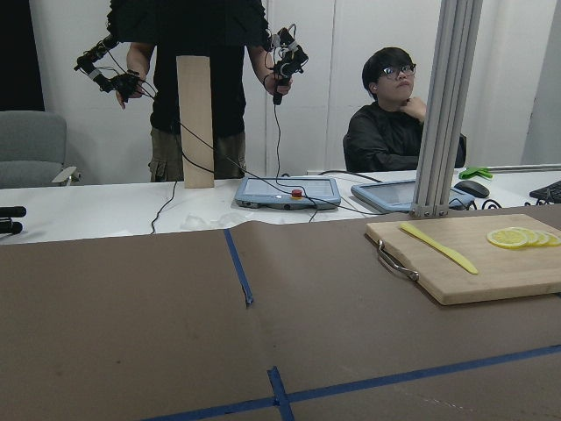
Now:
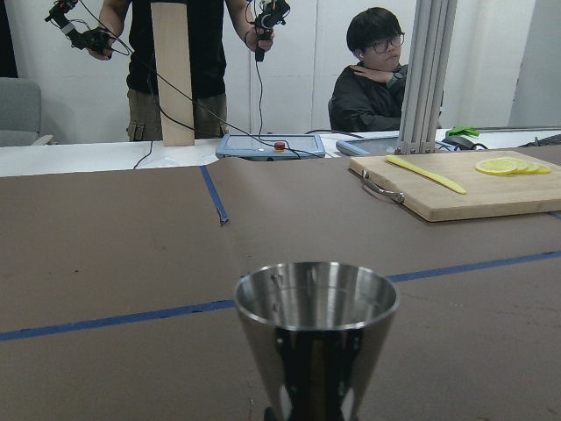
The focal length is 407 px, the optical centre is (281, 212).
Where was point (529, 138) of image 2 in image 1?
[541, 181]
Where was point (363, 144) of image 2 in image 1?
[377, 189]
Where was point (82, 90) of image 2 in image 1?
[105, 122]
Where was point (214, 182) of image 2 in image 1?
[238, 252]
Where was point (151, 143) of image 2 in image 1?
[173, 185]
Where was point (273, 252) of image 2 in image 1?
[296, 341]
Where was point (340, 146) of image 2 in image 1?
[355, 192]
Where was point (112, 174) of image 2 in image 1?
[142, 239]
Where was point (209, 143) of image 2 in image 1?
[228, 184]
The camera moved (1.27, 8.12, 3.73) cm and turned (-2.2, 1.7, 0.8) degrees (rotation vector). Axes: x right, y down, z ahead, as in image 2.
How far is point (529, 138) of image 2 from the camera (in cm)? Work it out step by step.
Match in image 1: (541, 181)
Lens distortion: small
Without the rotation = (541, 181) rotated by (2.2, -1.7, -0.8) degrees = (525, 162)
Shift in y = 162 - 138 = 24 px
Pixels from centre = 162 - 212 = -50 px
Depth = (focal length * move down - pixels from centre * move ahead) / shift = (407 * 8.12 - (-50) * 3.73) / 24 = (3304.84 - (-186.5)) / 24 = 3491.34 / 24 = 145.5 cm
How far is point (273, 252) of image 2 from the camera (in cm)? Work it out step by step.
Match in image 1: (296, 341)
Lens distortion: small
Without the rotation = (296, 341) rotated by (2.2, -1.7, -0.8) degrees = (285, 324)
Shift in y = 324 - 252 = 72 px
Pixels from centre = 324 - 212 = 112 px
Depth = (focal length * move down - pixels from centre * move ahead) / shift = (407 * 8.12 - 112 * 3.73) / 72 = (3304.84 - 417.76) / 72 = 2887.08 / 72 = 40.1 cm
